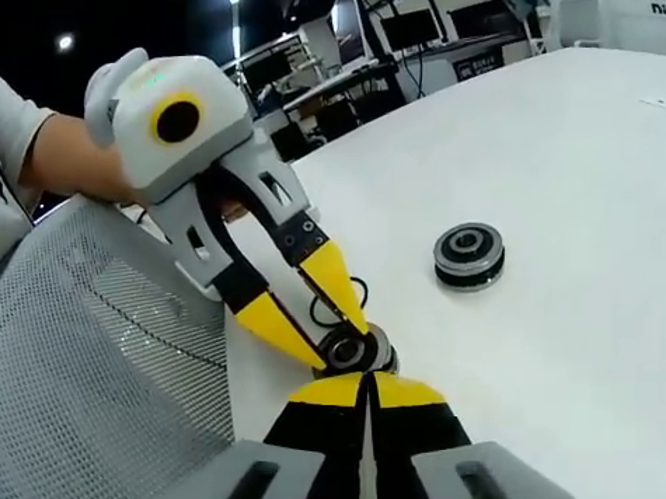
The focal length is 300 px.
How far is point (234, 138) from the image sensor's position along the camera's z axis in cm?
13.0

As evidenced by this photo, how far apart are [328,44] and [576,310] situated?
5.306 metres

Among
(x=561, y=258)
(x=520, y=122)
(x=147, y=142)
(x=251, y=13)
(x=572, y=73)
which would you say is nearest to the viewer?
(x=147, y=142)

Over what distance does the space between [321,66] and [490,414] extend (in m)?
4.761

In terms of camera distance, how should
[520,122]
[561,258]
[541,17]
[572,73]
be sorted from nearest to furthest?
[561,258] < [520,122] < [572,73] < [541,17]

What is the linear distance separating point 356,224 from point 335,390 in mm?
192

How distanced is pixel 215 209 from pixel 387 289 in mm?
116

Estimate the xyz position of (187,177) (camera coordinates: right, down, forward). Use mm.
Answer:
(-72, -34, 131)

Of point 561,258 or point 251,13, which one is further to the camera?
point 251,13

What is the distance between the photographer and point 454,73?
5.516ft

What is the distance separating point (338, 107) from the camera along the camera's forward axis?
326.7cm

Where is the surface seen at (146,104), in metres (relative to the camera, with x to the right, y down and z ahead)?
(-0.079, -0.058, 0.094)

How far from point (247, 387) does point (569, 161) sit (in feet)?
1.022

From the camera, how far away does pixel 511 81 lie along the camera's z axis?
449 millimetres

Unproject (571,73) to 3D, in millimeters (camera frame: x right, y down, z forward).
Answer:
(474, -352, 373)

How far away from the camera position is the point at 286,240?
0.483 ft

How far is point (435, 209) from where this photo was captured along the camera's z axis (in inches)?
9.17

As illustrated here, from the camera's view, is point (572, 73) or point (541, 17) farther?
point (541, 17)

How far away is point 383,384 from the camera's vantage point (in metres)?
0.094

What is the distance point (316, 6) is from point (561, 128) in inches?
205.64

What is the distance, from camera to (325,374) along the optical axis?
137 mm

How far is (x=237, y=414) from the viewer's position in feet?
0.517

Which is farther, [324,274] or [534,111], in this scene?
[534,111]
